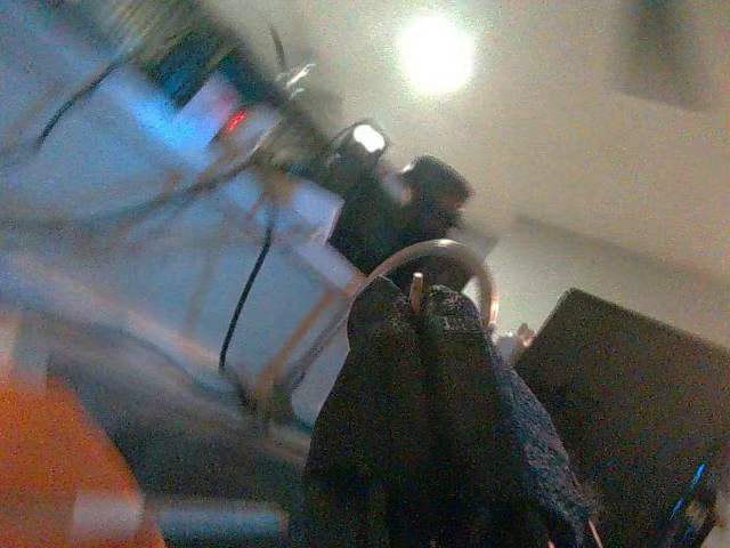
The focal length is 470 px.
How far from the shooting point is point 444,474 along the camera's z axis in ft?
0.196

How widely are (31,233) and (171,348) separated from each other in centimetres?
18.4

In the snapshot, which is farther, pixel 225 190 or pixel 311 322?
pixel 311 322

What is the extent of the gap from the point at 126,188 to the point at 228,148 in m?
0.109

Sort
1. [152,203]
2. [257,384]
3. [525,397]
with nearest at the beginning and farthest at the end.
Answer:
[525,397] → [152,203] → [257,384]

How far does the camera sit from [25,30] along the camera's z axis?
0.340m

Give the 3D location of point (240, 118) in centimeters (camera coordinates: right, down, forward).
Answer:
(-13.9, -16.9, 49.4)

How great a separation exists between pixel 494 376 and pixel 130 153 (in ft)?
1.439

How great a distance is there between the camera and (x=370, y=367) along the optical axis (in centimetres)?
7.1

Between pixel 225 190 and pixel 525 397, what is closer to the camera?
pixel 525 397

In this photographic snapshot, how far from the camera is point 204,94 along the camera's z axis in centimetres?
48.6

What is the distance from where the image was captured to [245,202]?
49.1 cm

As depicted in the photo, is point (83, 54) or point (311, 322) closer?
point (83, 54)

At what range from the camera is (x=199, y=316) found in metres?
0.528

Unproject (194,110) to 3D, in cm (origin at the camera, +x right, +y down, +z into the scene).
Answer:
(-18.4, -17.5, 48.4)

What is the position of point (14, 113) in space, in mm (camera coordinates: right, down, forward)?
(-280, -128, 361)

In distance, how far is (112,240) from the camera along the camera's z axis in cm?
44.2

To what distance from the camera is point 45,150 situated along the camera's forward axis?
1.251 ft

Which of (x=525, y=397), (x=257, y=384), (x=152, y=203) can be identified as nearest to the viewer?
(x=525, y=397)

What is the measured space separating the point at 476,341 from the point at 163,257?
46.7 centimetres

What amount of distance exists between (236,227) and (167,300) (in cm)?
11.0

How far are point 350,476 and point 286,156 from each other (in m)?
0.489

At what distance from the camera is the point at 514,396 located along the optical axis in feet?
0.220
